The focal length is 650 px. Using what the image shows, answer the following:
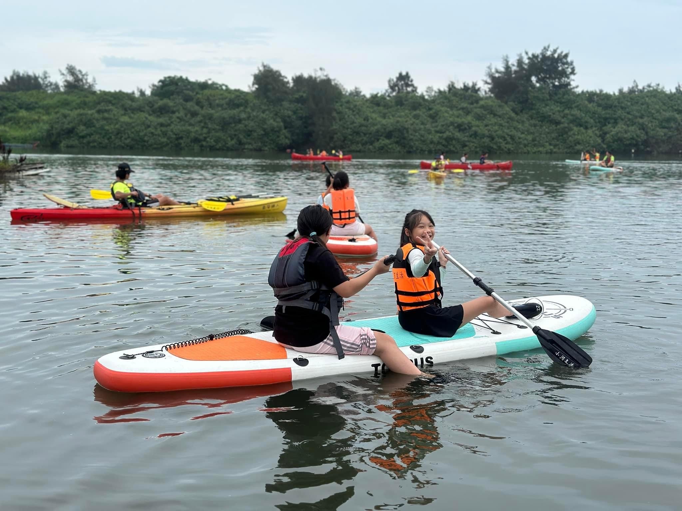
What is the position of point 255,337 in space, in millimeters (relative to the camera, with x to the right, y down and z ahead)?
(-680, 656, 5219)

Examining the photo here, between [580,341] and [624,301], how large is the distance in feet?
5.84

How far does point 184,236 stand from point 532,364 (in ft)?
25.7

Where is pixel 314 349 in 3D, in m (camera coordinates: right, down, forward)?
(-0.20, 0.72, 5.02)

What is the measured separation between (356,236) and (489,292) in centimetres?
500

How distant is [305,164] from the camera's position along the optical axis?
1526 inches

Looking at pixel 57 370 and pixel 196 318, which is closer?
pixel 57 370

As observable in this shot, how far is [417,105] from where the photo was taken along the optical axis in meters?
66.6

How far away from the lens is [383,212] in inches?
633

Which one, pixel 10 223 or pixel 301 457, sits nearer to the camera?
pixel 301 457

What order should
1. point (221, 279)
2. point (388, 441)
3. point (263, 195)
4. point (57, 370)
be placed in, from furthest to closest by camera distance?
point (263, 195), point (221, 279), point (57, 370), point (388, 441)

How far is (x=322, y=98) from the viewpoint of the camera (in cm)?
6078

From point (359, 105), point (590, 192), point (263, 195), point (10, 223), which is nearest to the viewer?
point (10, 223)

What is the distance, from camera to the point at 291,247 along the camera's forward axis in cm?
469

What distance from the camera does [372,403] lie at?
4664mm

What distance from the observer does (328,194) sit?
10.3 m

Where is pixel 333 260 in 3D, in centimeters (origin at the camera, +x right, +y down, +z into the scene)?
(-5, 3, 458)

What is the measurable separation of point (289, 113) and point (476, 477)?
193 ft

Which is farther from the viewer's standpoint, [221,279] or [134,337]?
[221,279]

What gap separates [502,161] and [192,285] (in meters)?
40.0

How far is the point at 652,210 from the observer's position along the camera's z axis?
16.8 m

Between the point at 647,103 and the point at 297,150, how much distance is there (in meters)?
36.1

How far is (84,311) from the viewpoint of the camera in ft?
22.4
